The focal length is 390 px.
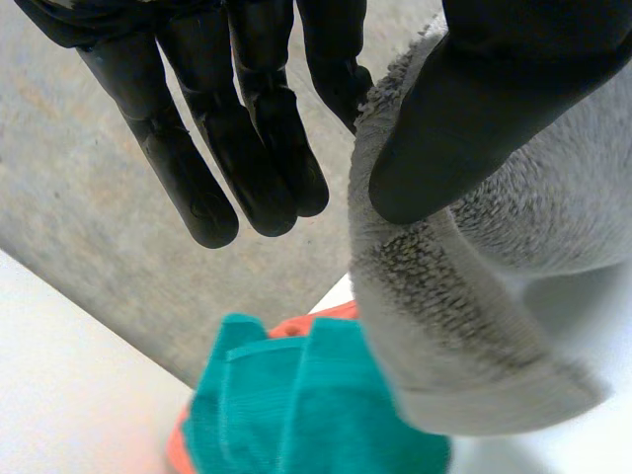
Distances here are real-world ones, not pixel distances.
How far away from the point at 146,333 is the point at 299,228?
13.47 inches

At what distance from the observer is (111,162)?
64.6 centimetres

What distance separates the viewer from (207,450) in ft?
1.319

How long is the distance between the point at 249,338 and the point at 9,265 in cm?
45.0

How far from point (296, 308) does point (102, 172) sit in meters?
0.425

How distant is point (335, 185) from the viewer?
747 millimetres

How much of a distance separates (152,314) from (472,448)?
57.8 centimetres

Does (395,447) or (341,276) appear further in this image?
(341,276)

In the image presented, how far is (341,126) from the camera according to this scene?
73.2cm

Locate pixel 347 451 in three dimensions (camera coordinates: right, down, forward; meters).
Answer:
(0.025, 0.174, 0.317)

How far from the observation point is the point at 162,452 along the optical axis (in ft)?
1.782

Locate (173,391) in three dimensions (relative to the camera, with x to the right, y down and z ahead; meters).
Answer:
(-0.254, 0.268, 0.682)

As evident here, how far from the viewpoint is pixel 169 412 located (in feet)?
2.044

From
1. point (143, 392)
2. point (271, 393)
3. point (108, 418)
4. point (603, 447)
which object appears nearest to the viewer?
point (603, 447)

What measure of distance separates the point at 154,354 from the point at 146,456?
22.9cm

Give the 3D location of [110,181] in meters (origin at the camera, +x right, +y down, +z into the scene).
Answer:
(-0.349, -0.100, 0.650)

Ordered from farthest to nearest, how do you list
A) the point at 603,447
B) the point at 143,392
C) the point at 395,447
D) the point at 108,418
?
the point at 143,392 > the point at 108,418 > the point at 395,447 > the point at 603,447

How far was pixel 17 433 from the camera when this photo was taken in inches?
16.96

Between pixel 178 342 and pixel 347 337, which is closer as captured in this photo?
pixel 347 337

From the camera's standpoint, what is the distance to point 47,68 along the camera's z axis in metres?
0.602

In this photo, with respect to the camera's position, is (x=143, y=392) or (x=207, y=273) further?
(x=207, y=273)

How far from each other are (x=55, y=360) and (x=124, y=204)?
264 millimetres

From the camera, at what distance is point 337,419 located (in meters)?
0.335
